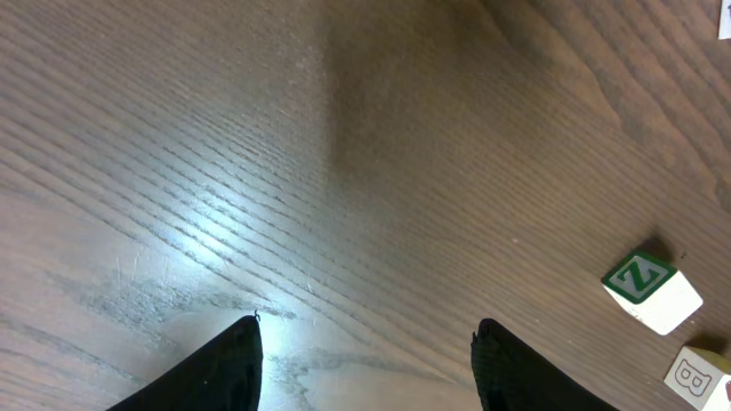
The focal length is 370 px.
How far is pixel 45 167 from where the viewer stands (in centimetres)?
17.1

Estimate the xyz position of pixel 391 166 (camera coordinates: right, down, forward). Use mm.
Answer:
(12, -21, 192)

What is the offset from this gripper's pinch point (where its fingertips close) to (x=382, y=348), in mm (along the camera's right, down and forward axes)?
(9, 51, 126)

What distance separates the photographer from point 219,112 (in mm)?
174

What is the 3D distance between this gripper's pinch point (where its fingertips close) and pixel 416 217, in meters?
0.113

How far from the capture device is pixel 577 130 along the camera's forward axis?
20.0 centimetres

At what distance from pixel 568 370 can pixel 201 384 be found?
25.6 centimetres

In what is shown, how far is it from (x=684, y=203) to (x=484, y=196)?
0.424 feet

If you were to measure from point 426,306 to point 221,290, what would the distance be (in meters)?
0.115

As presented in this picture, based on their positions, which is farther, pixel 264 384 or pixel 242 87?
pixel 264 384

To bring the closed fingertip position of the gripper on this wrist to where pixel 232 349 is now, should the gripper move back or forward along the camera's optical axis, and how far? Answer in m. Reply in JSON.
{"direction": "back", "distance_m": 0.019}

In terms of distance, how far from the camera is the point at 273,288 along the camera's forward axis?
20.2 cm

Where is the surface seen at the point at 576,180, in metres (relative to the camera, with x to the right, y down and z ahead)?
(0.117, -0.014, 0.208)

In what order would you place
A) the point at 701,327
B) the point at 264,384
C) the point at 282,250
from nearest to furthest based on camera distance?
1. the point at 282,250
2. the point at 264,384
3. the point at 701,327

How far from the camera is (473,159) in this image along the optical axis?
19.7 cm

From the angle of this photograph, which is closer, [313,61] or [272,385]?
[313,61]

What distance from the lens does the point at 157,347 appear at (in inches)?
7.96

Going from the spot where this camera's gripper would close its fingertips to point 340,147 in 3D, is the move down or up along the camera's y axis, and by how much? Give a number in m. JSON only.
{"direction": "up", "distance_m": 0.063}

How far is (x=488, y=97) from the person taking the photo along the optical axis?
0.189 metres

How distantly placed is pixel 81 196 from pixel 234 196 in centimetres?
7.1

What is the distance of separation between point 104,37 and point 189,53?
0.035m

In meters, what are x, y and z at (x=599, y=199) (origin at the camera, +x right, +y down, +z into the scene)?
(0.134, -0.004, 0.213)

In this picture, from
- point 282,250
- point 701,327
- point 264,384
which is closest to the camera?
point 282,250

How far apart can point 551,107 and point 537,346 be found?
0.486 ft

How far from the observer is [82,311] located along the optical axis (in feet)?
0.628

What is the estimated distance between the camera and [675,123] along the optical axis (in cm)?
20.7

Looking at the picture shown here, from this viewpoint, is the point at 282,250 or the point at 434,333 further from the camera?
the point at 434,333
